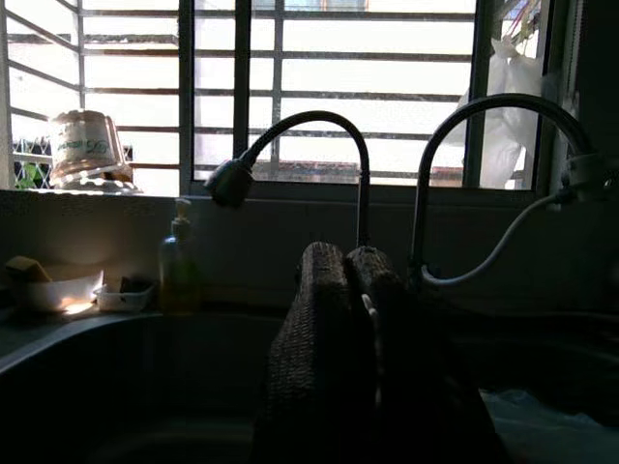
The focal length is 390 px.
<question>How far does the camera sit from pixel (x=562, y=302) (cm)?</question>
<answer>The depth is 65 centimetres.</answer>
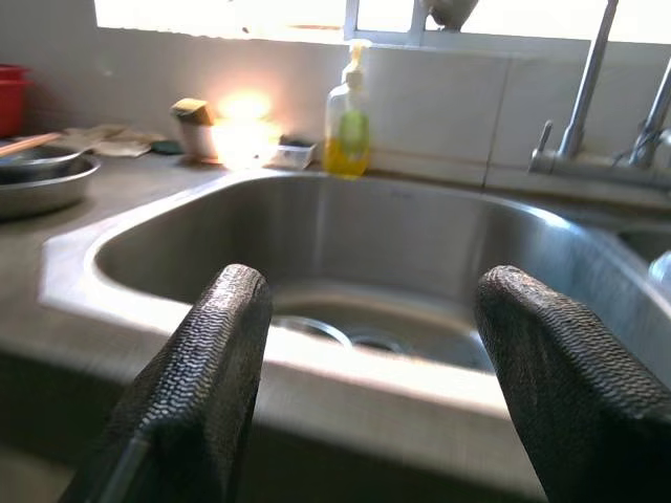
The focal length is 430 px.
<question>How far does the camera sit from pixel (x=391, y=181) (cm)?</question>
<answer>The depth is 64 centimetres.</answer>
